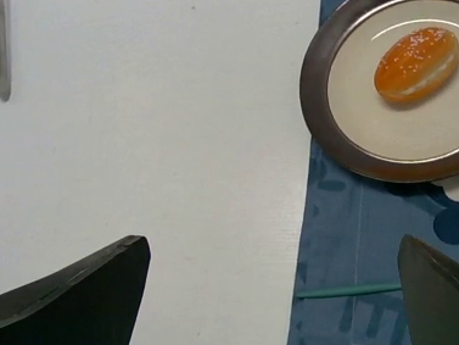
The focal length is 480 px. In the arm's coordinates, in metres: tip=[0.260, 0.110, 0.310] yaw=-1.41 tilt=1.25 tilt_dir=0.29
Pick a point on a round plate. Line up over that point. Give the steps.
Round plate: at (323, 78)
Where the gripper would land: (409, 321)
Error right in the picture ≈ -0.065 m
Error up in the picture ≈ 0.240 m
Picture right, in the arm's axes = (cos(yaw), sin(yaw)) = (cos(-1.41), sin(-1.41)) = (0.160, -0.987)
Picture up, in the arm's axes = (-sin(yaw), cos(yaw)) = (0.987, 0.160)
Move = error right * picture right + error up * picture up = -0.065 * (0.160, -0.987) + 0.240 * (0.987, 0.160) = (0.226, 0.103) m
Target = tip + move = (0.260, 0.110) + (0.226, 0.103) = (0.486, 0.213) m
Distance to move = sqrt(0.226^2 + 0.103^2) = 0.248 m
Lined up before moving (within 0.02 m)? 0.248 >= 0.02, so no
